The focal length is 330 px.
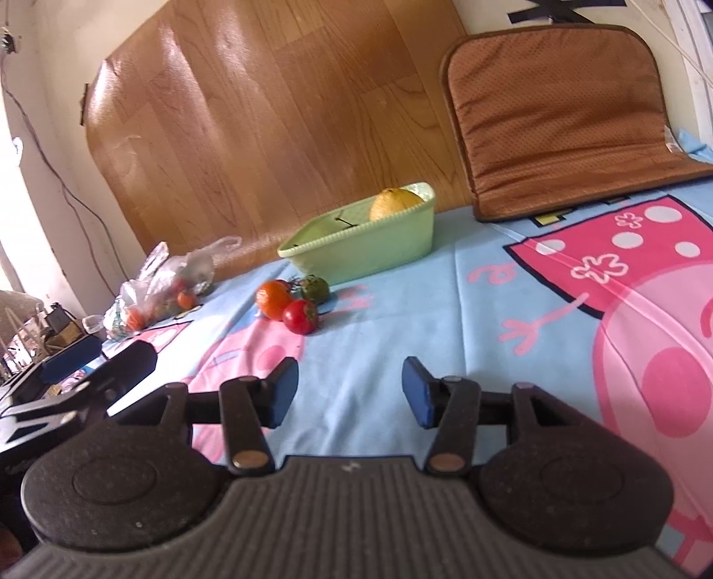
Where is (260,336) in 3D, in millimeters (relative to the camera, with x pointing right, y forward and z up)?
(-82, 302, -48)

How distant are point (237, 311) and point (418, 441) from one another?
299 mm

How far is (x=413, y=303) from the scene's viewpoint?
0.251 meters

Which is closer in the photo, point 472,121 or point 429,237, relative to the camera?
point 429,237

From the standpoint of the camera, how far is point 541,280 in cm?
20.5

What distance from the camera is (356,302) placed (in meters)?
0.293

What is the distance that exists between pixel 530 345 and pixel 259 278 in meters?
0.392

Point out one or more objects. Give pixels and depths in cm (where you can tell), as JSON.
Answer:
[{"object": "red tomato", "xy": [299, 316], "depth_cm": 26.6}, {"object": "yellow lemon", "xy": [395, 203]}, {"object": "brown cushion", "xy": [556, 120], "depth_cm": 35.6}, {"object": "light green basin", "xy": [366, 249], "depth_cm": 31.7}, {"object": "green tomato", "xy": [315, 288], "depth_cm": 31.1}]

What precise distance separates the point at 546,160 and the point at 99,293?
0.984m

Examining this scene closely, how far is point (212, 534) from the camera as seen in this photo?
3.5cm

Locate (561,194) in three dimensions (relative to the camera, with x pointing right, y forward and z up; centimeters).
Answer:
(23.4, 30.1, 9.9)

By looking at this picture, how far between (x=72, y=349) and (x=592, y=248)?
1.255 feet

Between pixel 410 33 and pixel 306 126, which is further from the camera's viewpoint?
pixel 306 126

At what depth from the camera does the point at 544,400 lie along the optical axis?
7.4 cm

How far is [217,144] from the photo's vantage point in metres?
0.509

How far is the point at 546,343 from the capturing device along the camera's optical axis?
155mm

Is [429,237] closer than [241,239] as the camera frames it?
Yes

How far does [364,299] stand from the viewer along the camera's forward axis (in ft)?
0.957
